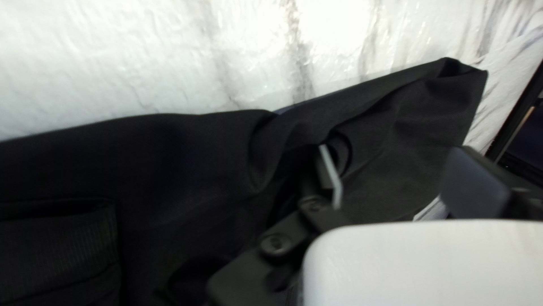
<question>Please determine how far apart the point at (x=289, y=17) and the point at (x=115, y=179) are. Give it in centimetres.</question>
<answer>9.2 centimeters</answer>
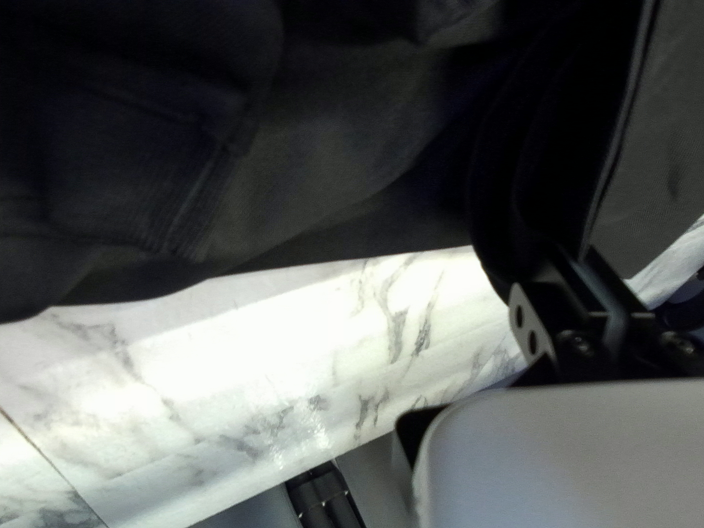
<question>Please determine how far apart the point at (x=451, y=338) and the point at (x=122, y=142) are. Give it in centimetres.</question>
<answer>29.1 centimeters</answer>
